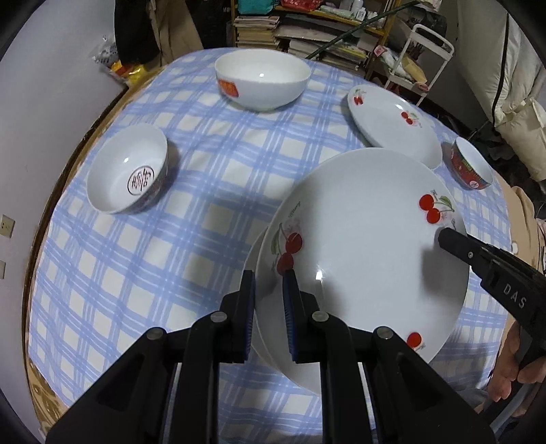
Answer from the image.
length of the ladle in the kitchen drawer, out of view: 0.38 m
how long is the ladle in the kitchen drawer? 0.38 m long
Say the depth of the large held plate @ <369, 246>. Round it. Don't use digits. Fifteen centimetres
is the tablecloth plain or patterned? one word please patterned
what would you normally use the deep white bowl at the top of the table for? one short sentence it's normally used for holding or serving food.
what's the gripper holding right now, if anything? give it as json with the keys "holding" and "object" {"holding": true, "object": "large white oval plate"}
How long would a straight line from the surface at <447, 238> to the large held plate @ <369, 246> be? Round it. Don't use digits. Eight centimetres
